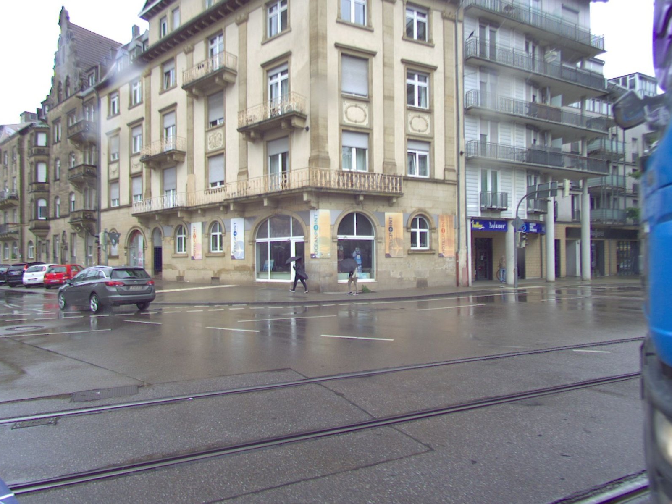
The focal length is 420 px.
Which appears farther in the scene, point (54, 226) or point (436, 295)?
point (54, 226)

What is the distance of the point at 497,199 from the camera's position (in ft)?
81.0

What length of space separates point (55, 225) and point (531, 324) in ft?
140

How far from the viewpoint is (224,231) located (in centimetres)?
2338

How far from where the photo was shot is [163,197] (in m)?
27.6

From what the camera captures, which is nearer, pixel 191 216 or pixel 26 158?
pixel 191 216

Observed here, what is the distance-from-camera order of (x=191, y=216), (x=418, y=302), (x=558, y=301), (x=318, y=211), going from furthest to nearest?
1. (x=558, y=301)
2. (x=191, y=216)
3. (x=418, y=302)
4. (x=318, y=211)

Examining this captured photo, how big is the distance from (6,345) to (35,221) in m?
39.7

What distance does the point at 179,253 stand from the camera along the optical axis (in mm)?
26594

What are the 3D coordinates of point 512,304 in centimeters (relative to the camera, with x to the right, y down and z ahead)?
(1058, 308, 2617)

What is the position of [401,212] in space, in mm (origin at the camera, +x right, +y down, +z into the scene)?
(3316, -1960, 21646)

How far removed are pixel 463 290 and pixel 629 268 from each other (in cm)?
2536

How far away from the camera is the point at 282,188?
19703mm

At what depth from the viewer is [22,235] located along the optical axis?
43.9 m

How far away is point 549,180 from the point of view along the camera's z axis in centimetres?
2831

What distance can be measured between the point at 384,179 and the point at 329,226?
3.68 m

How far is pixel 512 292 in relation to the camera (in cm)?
2629

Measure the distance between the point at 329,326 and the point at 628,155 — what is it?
3532 cm

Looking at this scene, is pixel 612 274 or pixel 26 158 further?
pixel 26 158

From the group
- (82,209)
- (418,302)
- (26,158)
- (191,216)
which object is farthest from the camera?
(26,158)

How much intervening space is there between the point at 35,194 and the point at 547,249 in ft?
148

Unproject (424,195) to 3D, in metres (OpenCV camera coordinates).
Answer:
(4.60, -2.87, 22.39)

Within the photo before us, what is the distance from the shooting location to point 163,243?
27.3 m
